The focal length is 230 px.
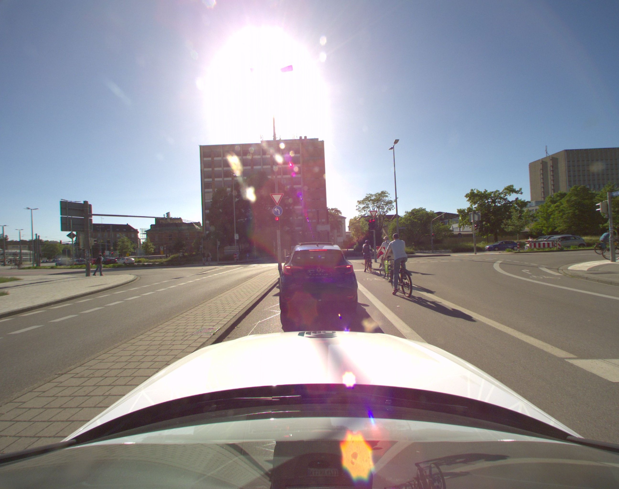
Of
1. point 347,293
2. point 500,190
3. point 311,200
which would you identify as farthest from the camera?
point 311,200

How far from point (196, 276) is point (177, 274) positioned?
10.7 feet

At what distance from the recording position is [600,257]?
1356cm

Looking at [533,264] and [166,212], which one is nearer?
[533,264]

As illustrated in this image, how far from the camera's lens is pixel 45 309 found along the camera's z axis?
683 centimetres

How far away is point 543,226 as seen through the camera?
4519 centimetres

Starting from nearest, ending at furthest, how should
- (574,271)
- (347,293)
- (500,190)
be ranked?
(347,293)
(574,271)
(500,190)

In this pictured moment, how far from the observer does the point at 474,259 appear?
16.3m

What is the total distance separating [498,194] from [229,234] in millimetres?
56763

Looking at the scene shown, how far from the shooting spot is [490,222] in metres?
43.0

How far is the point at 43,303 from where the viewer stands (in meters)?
7.44

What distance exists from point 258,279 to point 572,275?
12.8 metres

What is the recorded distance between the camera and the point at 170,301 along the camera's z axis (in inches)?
271

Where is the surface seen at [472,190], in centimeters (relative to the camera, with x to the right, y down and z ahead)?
(3117, -1027, 4556)

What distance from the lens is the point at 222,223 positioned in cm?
5067

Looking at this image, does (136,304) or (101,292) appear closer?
(136,304)

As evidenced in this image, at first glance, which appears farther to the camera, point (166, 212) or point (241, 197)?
point (241, 197)

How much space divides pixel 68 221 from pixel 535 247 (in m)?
42.4

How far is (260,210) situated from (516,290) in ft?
158

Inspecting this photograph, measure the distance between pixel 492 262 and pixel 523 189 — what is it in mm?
41334

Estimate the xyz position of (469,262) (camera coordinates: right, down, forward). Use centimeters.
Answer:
(1017, 123, 1511)

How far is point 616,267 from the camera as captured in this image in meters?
10.1

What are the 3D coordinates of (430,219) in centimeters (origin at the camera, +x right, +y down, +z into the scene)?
(2061, -407, 4077)
